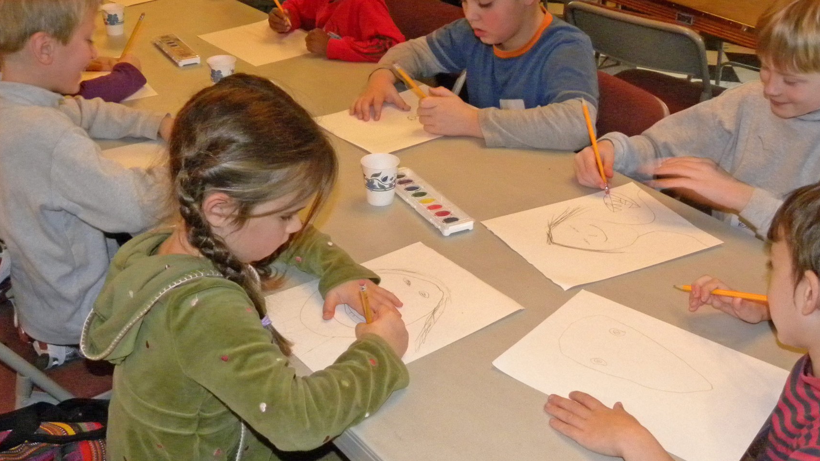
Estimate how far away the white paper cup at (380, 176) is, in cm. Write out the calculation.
Opposite edges: (380, 153), (380, 206)
True size ≈ 9.6 cm
Size in pixels = 206 - 153 = 53 px
Focal length ≈ 780 px
Depth = focal length · true size / size in pixels = 780 · 9.6 / 53 = 141.3 cm
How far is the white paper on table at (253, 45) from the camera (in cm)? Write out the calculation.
Opposite edges: (199, 36), (307, 52)
True size ≈ 33.5 cm
Size in pixels = √((307 - 199)² + (52 - 36)²) = 109 px
Depth = focal length · true size / size in pixels = 780 · 33.5 / 109 = 239.7 cm
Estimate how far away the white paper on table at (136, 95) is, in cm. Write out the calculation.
Opposite edges: (81, 74), (157, 95)
True size ≈ 20.0 cm
Size in pixels = √((157 - 81)² + (95 - 74)²) = 79 px
Depth = focal length · true size / size in pixels = 780 · 20.0 / 79 = 197.5 cm
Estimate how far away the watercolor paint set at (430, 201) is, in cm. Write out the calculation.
Opposite edges: (398, 169), (470, 230)
True size ≈ 17.1 cm
Size in pixels = √((470 - 398)² + (230 - 169)²) = 94 px
Depth = focal length · true size / size in pixels = 780 · 17.1 / 94 = 141.9 cm
